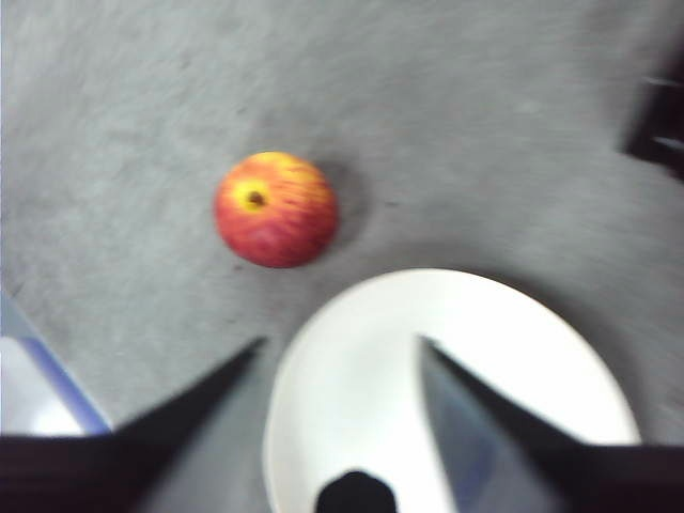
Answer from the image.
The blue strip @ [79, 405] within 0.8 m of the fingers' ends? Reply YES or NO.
YES
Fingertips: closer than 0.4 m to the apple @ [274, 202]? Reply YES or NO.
YES
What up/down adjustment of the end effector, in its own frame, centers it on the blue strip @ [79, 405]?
0.167 m down
